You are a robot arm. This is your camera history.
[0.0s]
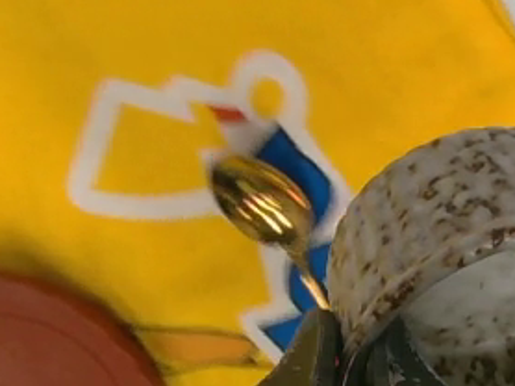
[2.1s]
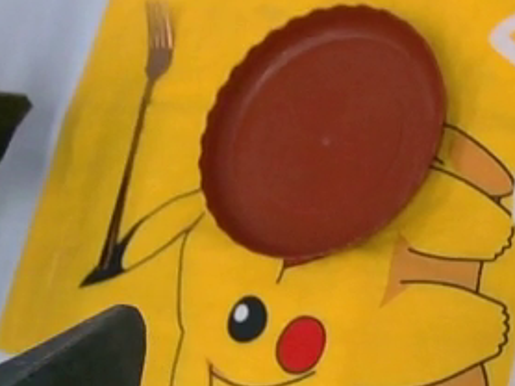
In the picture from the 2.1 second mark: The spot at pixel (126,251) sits 53 cm from the camera.
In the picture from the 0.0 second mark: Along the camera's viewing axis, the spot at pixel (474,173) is 12 cm out.
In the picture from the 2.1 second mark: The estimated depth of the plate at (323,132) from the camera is 47 cm.
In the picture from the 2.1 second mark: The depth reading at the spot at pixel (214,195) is 50 cm.
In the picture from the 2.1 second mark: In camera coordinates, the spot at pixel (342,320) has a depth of 42 cm.
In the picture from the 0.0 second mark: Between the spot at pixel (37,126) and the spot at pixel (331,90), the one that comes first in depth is the spot at pixel (331,90).
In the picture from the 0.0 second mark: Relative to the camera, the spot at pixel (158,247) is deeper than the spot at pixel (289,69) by 5 cm.
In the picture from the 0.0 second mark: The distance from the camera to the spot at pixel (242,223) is 30 cm.
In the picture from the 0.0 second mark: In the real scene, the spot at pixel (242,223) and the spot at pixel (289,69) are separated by 7 cm, point to point.
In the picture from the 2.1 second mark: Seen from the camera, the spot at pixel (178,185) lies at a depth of 53 cm.
